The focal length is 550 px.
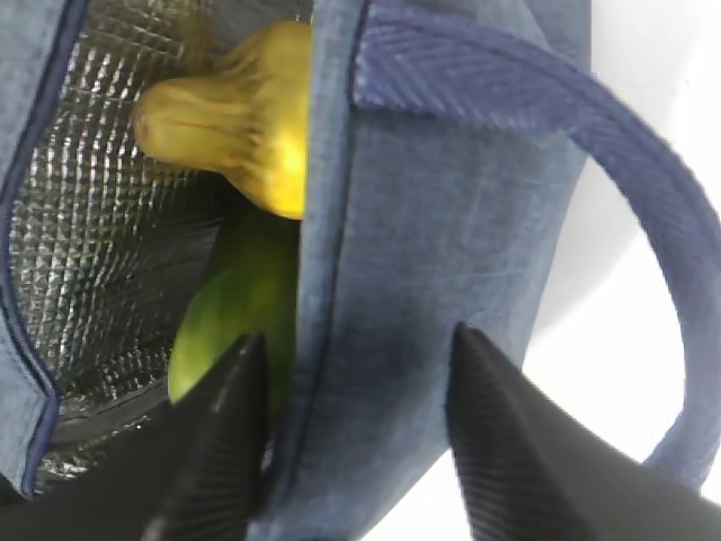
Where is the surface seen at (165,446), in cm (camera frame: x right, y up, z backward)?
(-2.9, -2.8, -8.1)

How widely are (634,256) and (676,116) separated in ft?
0.182

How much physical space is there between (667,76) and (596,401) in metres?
0.133

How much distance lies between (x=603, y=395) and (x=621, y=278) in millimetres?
49

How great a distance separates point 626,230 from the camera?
22.2 centimetres

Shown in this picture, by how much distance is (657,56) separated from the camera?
21.7 cm

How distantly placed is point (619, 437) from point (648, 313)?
5.2 centimetres

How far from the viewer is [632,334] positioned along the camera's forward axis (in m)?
0.223

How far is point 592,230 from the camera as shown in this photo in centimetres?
23.0

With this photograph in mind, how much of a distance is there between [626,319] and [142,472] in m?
0.202

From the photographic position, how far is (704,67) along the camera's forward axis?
20.8 cm

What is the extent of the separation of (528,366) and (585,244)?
6.0 cm

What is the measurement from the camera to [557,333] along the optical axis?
0.241m

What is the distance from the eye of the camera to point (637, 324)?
222mm

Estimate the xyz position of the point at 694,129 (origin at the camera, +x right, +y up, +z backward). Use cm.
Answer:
(12.5, 4.6, -21.0)

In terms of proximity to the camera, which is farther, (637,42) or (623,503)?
(637,42)

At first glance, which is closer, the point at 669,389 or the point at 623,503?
the point at 623,503

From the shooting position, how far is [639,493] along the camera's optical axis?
2.66 inches

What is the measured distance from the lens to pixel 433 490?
0.281 metres

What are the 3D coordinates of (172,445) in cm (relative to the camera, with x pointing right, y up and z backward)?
(-2.8, -2.8, -8.1)
